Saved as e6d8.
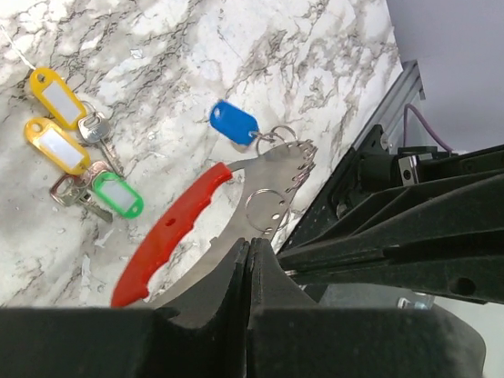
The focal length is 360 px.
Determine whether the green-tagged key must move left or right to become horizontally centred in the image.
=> right
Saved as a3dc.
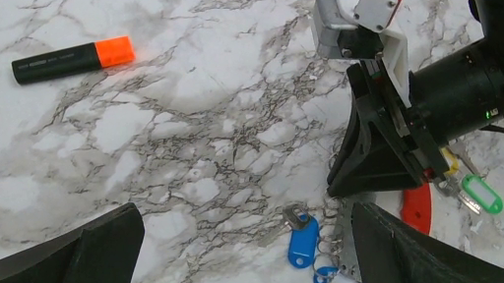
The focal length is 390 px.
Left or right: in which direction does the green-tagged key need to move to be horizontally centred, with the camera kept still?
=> left
